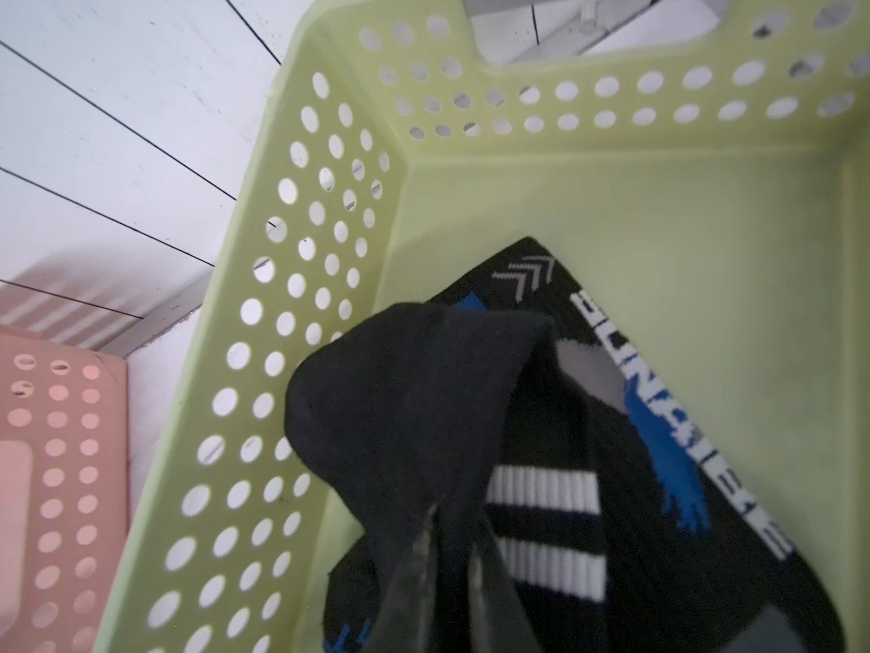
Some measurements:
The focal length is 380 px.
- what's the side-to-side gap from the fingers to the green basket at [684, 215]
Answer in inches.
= right 3.8
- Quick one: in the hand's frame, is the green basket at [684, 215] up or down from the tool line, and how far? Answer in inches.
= up 2.1
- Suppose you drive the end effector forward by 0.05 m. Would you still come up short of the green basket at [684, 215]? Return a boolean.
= true
